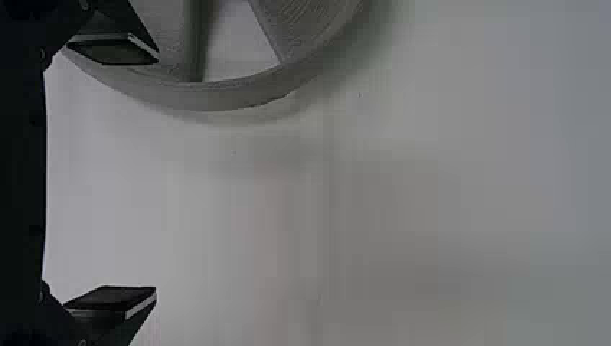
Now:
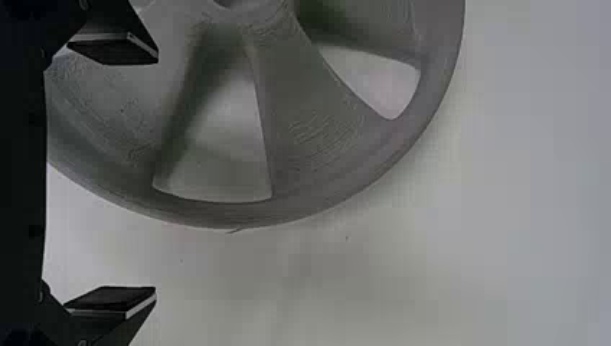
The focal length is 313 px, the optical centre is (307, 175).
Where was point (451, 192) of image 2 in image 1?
[437, 31]
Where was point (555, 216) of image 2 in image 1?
[540, 22]
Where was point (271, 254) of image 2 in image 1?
[304, 126]
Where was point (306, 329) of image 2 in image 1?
[353, 178]
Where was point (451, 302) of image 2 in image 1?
[471, 121]
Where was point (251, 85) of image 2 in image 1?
[245, 3]
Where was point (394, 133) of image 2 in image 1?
out of view
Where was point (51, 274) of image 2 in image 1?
[142, 192]
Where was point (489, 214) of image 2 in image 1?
[477, 38]
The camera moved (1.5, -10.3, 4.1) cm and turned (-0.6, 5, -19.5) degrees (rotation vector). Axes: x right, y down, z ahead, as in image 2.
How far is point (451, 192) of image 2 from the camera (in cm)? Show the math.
In image 1: (437, 31)
Lens distortion: small
Corrected for the turn = (437, 31) rotated by (0.6, -5, 19.5) degrees = (446, 78)
Parallax in y = 78 - 192 = -114 px
Pixels from centre = 78 - 175 = -97 px
Depth = (focal length · move down - pixels from centre · move ahead) / parallax = (313 · (-10.3) - (-97) · 4.1) / (-114) = (-3223.9 - (-397.7)) / (-114) = -2826.2 / (-114) = 24.8 cm
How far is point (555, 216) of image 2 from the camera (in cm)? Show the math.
In image 1: (540, 22)
Lens distortion: small
Corrected for the turn = (540, 22) rotated by (0.6, -5, 19.5) degrees = (536, 105)
Parallax in y = 105 - 216 = -111 px
Pixels from centre = 105 - 175 = -70 px
Depth = (focal length · move down - pixels from centre · move ahead) / parallax = (313 · (-10.3) - (-70) · 4.1) / (-111) = (-3223.9 - (-287)) / (-111) = -2936.9 / (-111) = 26.5 cm
